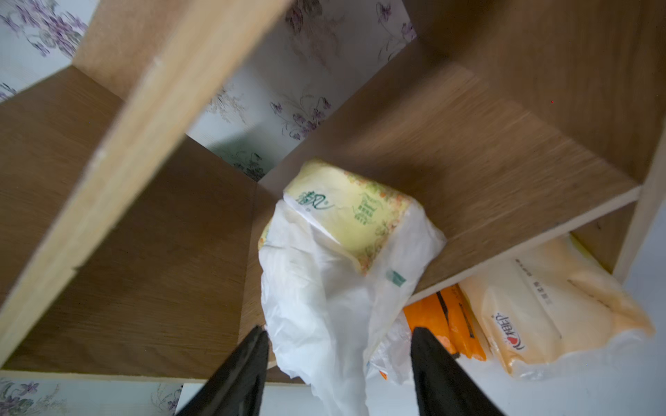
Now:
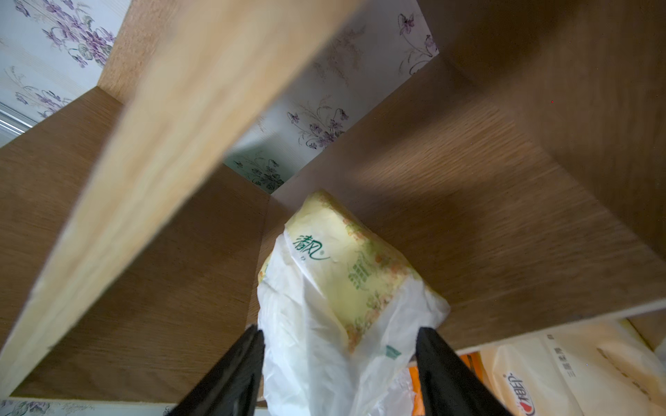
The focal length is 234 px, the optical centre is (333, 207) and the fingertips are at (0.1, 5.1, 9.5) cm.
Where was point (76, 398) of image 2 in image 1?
[74, 371]
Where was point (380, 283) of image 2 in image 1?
[386, 213]
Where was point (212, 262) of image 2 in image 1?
[205, 244]
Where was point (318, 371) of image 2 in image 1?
[333, 294]
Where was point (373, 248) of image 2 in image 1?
[376, 187]
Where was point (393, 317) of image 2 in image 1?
[400, 241]
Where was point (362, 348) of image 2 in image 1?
[374, 271]
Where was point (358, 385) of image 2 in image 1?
[373, 306]
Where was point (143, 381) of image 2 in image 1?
[142, 356]
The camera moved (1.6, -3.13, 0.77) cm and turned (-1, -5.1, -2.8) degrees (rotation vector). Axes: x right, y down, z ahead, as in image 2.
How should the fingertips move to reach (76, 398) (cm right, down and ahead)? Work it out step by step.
In image 1: (74, 371)
Lens distortion: small
Without the rotation = (74, 371) rotated by (1, 5.1, 2.8) degrees = (112, 340)
Disparity in y = 340 - 398 = -58 px
Pixels from centre = 340 - 207 = 133 px
Depth = (focal length * move down - pixels from centre * move ahead) / disparity = (234 * (-3.13) - 133 * 0.77) / (-58) = (-732.42 - 102.41) / (-58) = -834.83 / (-58) = 14.4 cm
Right of the camera ~ -15.9 cm
Down from the camera ~ 11.0 cm
From the fingertips = (right, down, depth) - fingertips = (-15.9, 11.0, 14.4) - (0.1, 5.1, 9.5) = (-16.0, 5.9, 4.9) cm
Is that point where the fingertips would close? no
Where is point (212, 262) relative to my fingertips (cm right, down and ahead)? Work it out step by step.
In image 1: (205, 244)
Lens distortion: small
Without the rotation = (205, 244) rotated by (1, 5.1, 2.8) degrees = (230, 233)
Disparity in y = 233 - 262 = -29 px
Pixels from centre = 233 - 207 = 26 px
Depth = (focal length * move down - pixels from centre * move ahead) / disparity = (234 * (-3.13) - 26 * 0.77) / (-29) = (-732.42 - 20.02) / (-29) = -752.44 / (-29) = 25.9 cm
Right of the camera ~ -13.5 cm
Down from the camera ~ 5.8 cm
From the fingertips = (right, down, depth) - fingertips = (-13.5, 5.8, 25.9) - (0.1, 5.1, 9.5) = (-13.6, 0.7, 16.4) cm
Is that point where the fingertips would close? no
